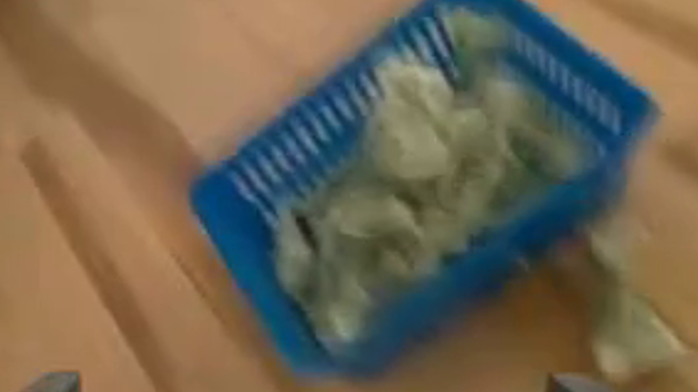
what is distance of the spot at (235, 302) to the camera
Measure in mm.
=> 378
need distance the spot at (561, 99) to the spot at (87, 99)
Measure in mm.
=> 306
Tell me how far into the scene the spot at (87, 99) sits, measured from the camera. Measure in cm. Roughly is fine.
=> 50
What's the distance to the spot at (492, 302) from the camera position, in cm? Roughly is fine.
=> 33
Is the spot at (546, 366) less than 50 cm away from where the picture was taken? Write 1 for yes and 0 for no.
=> 1
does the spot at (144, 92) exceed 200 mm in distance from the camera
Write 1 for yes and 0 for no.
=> 1
